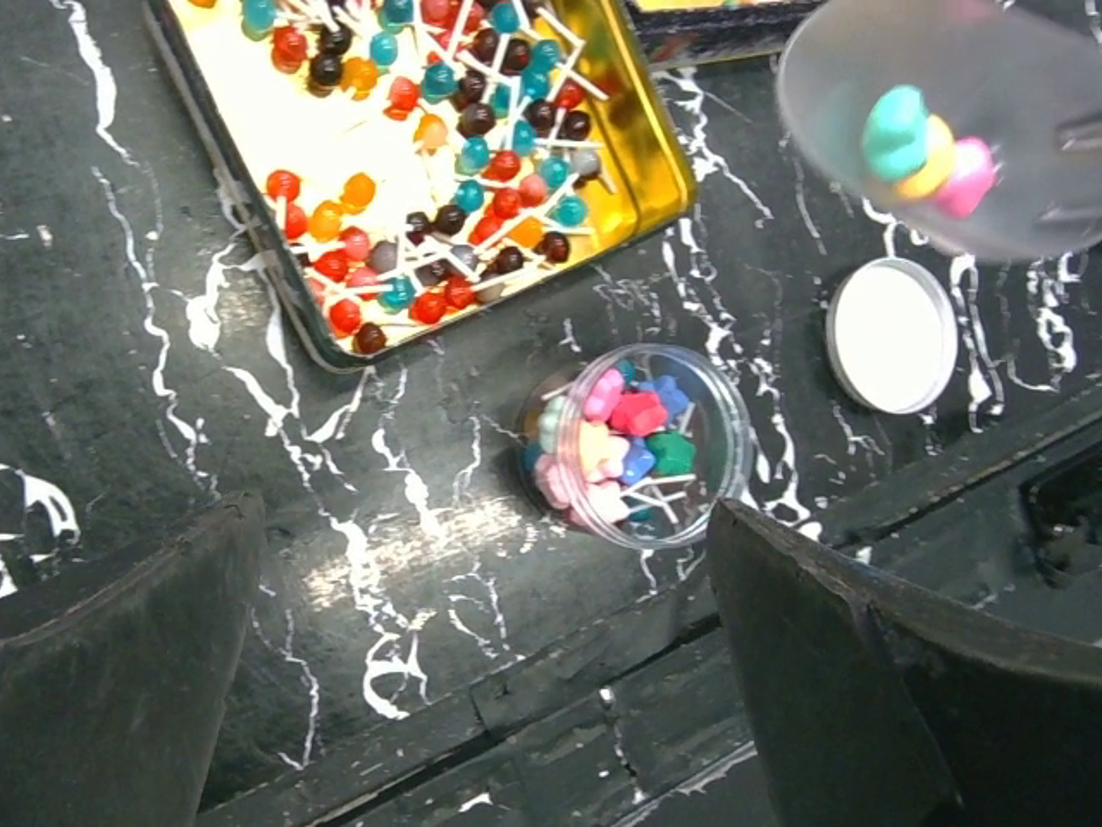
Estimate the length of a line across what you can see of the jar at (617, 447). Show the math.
Actual size ≈ 9.5 cm
Opposite edges: (523, 452), (748, 442)
Apparent size = √((748 - 523)² + (452 - 442)²) = 225 px
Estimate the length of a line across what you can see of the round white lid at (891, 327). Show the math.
Actual size ≈ 8.5 cm
Opposite edges: (885, 259), (899, 412)
Apparent size = √((899 - 885)² + (412 - 259)²) = 154 px
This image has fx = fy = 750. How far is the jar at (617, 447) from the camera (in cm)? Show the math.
Distance = focal length · actual size / apparent size = 750 · 9.5 / 225 = 31.7 cm
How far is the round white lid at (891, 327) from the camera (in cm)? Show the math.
Distance = focal length · actual size / apparent size = 750 · 8.5 / 154 = 41.4 cm
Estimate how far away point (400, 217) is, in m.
0.312
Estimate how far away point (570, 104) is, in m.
0.336
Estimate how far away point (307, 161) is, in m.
0.304
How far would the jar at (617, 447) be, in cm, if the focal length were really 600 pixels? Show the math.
Distance = focal length · actual size / apparent size = 600 · 9.5 / 225 = 25.3 cm
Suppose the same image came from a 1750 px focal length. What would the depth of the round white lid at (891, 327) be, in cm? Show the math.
Distance = focal length · actual size / apparent size = 1750 · 8.5 / 154 = 96.6 cm
